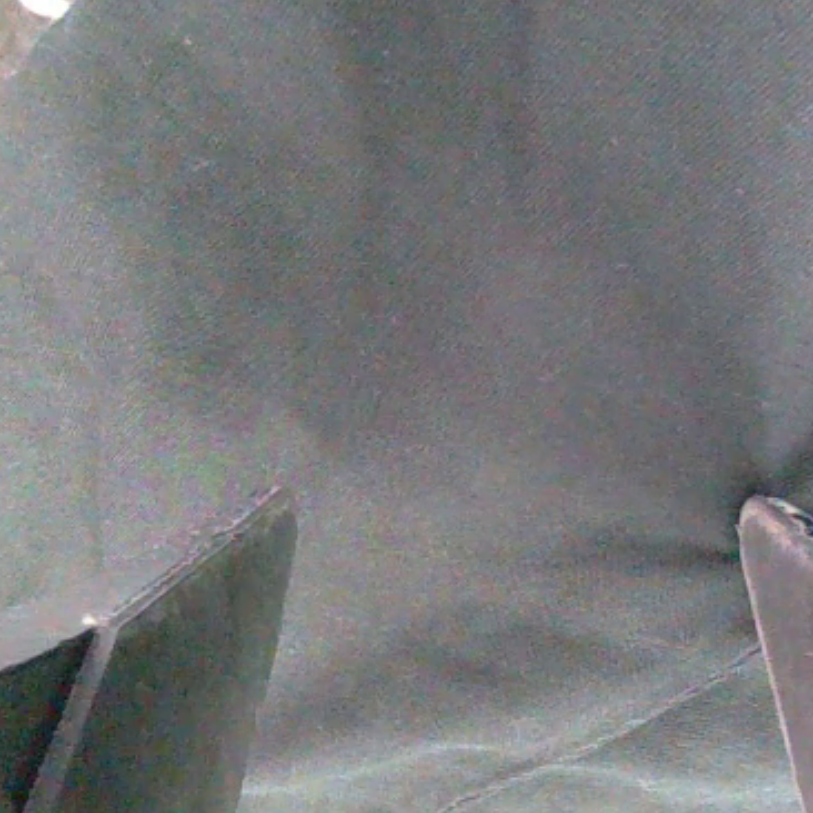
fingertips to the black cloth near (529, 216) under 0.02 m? no
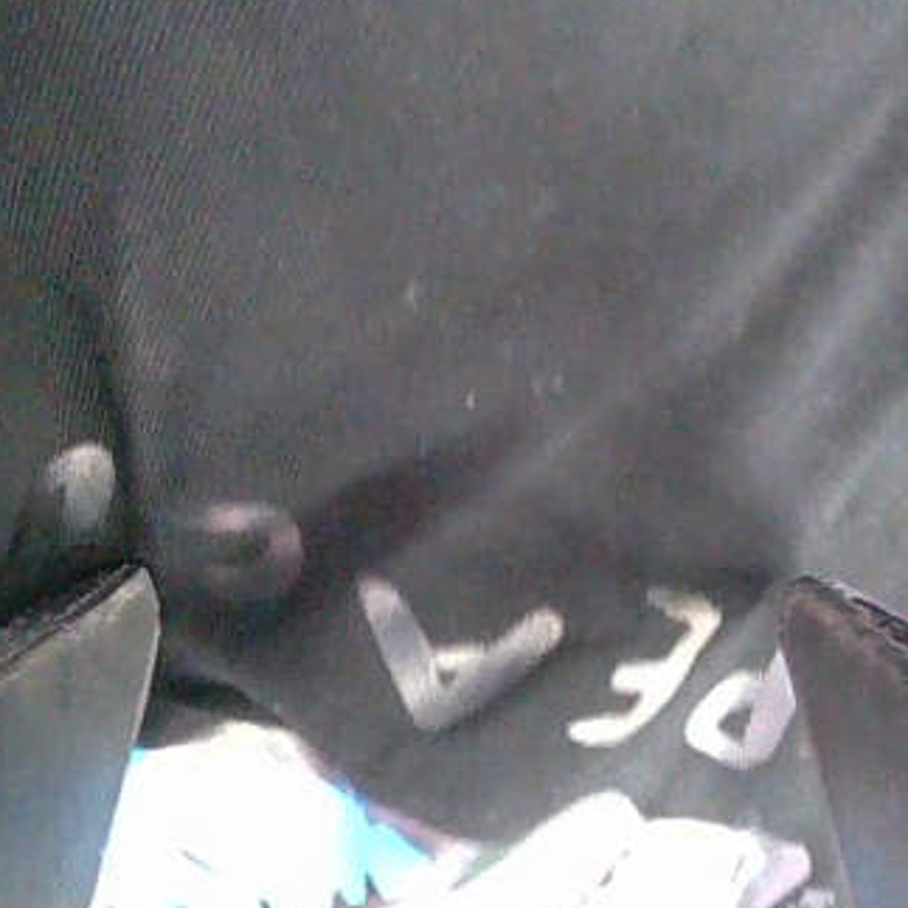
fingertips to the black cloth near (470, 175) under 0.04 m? no
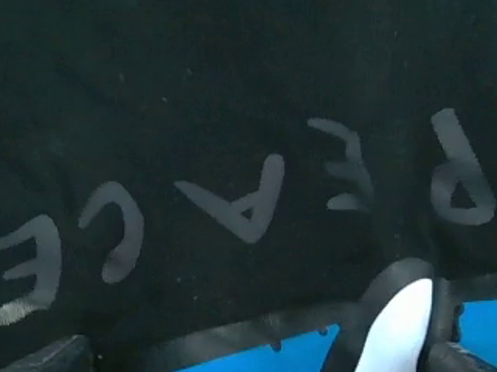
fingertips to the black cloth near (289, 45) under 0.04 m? no
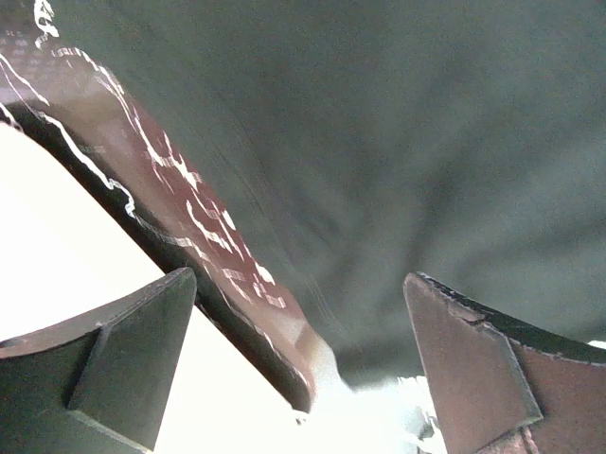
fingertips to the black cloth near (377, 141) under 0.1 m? yes
